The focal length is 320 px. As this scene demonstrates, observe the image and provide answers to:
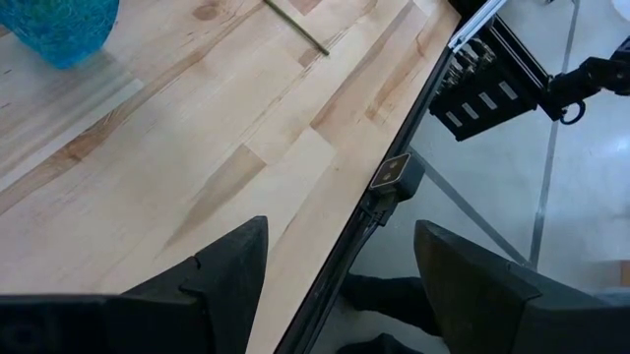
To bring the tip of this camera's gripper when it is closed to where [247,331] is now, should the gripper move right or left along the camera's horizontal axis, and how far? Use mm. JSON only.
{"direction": "left", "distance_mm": 29}

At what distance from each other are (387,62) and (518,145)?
2.201m

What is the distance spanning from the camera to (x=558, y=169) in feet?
7.848

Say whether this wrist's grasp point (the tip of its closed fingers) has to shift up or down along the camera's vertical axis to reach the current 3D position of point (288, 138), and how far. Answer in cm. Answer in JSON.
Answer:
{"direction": "up", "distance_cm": 6.2}

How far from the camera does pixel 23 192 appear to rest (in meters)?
0.214

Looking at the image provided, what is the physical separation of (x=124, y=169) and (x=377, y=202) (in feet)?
0.767

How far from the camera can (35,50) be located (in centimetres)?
23.0

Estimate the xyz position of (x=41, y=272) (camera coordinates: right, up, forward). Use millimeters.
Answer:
(-181, -61, 207)

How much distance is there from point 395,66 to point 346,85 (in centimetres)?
10.2

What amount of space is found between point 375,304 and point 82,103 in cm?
103.1

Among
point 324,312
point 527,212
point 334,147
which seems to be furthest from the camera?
point 527,212

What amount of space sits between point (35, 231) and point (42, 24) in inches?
5.31

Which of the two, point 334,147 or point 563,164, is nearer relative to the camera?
point 334,147

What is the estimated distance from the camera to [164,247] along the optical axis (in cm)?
24.6

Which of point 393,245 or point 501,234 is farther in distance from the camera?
point 501,234

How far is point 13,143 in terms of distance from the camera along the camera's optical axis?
0.220 meters

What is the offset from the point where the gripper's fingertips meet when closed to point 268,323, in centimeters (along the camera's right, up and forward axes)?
(-5.1, -10.1, 15.6)

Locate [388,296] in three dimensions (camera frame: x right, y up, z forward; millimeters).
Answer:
(227, -374, 1016)

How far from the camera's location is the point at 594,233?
7.791 feet

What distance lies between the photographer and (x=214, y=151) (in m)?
0.287

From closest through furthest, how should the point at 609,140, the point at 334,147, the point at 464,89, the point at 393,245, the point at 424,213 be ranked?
the point at 334,147 → the point at 464,89 → the point at 393,245 → the point at 424,213 → the point at 609,140

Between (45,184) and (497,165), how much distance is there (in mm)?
2233

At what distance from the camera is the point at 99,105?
253 mm

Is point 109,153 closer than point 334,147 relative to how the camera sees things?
Yes

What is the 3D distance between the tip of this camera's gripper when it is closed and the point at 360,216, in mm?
235

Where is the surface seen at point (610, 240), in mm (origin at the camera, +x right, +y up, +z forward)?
(2303, -478, 2475)

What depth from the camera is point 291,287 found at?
0.931ft
